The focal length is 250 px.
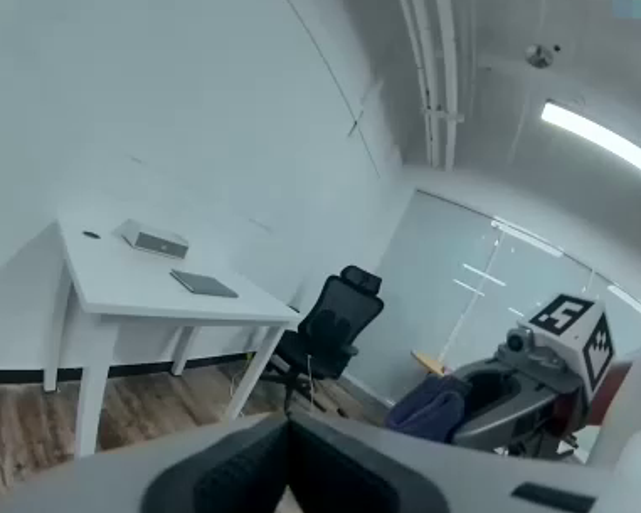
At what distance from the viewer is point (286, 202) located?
1.52m

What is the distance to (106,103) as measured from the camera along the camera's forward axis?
0.57 m

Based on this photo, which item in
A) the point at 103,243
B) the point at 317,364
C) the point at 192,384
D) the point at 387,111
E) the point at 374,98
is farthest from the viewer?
the point at 387,111

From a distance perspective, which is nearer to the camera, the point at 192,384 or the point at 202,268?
the point at 202,268

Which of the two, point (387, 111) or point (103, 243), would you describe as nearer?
point (103, 243)

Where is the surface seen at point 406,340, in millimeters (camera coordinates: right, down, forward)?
(905, 851, 2508)

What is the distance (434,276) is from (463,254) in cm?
37.8

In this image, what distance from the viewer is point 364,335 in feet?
8.76

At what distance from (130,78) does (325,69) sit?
1.06 meters

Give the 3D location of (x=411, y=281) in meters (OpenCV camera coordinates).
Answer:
(0.971, 0.255, 2.668)

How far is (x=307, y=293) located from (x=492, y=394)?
6.760ft

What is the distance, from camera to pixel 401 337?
253.6cm

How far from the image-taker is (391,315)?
2.64m

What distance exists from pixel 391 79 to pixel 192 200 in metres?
1.96

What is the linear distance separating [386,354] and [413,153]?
233.6cm

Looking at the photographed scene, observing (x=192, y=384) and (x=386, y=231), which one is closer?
(x=192, y=384)

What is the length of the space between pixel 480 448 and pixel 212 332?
1403 mm

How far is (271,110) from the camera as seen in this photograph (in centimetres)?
114.5

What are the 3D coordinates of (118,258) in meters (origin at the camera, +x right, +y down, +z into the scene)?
(-0.562, -0.011, 0.583)

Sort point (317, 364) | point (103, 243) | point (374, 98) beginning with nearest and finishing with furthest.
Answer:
point (103, 243) < point (317, 364) < point (374, 98)

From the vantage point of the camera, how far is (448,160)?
2.61 m

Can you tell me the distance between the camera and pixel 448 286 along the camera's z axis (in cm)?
251.2

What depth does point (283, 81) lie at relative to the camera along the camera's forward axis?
3.687 ft
